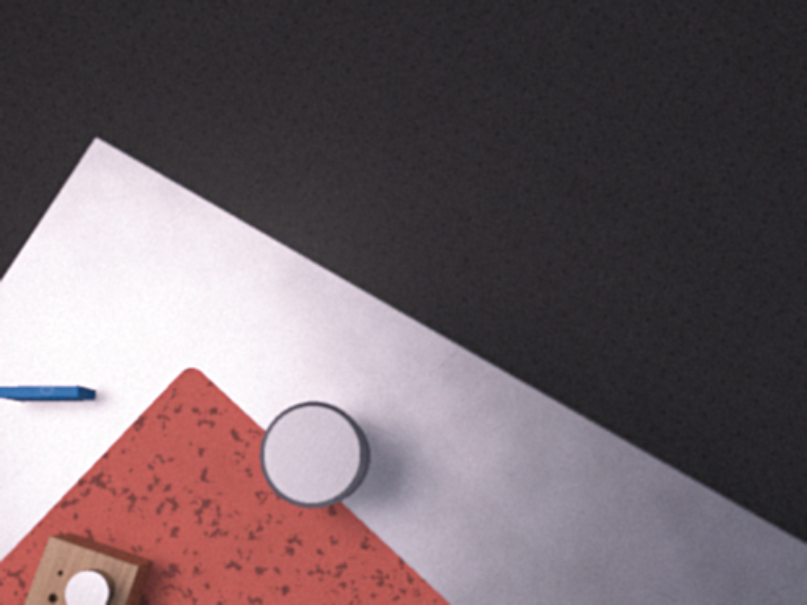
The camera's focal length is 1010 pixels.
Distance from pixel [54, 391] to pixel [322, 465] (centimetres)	22.7cm
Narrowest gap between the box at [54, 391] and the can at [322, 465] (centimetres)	15.3cm
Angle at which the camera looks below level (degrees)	80°
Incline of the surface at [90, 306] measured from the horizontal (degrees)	0°
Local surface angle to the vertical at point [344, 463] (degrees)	90°
